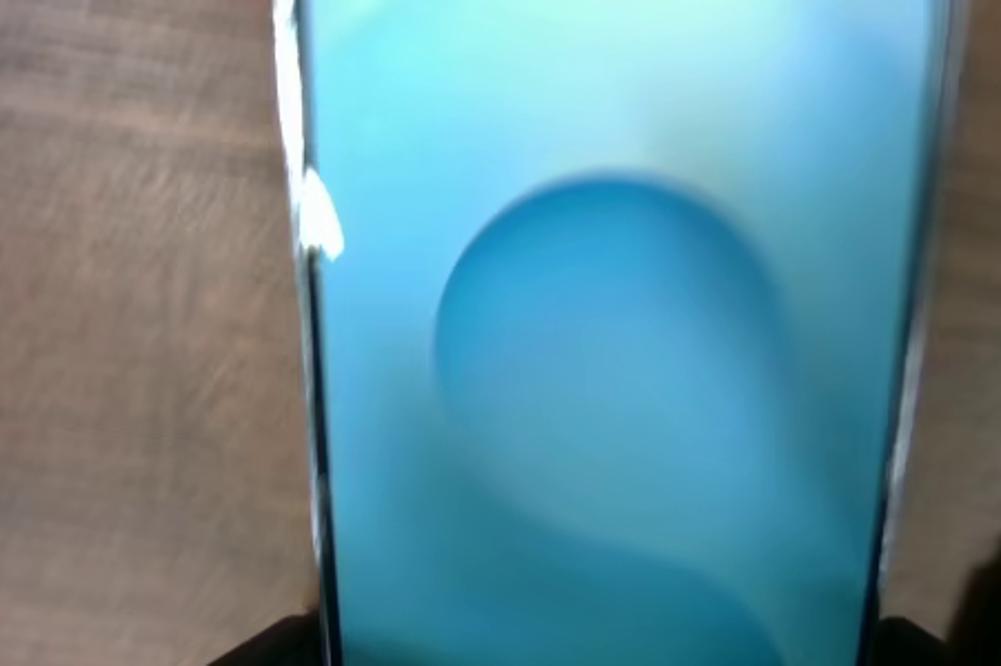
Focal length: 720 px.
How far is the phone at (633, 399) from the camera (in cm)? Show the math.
Physical span ≈ 6.9 cm
Edges: (311, 399), (908, 399)
Span in the image = 908 - 311 = 597 px
Distance = focal length * physical span / span in the image = 720 * 6.9 / 597 = 8.3 cm
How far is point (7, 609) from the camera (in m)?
0.094
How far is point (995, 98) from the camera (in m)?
0.085
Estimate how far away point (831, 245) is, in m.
0.077
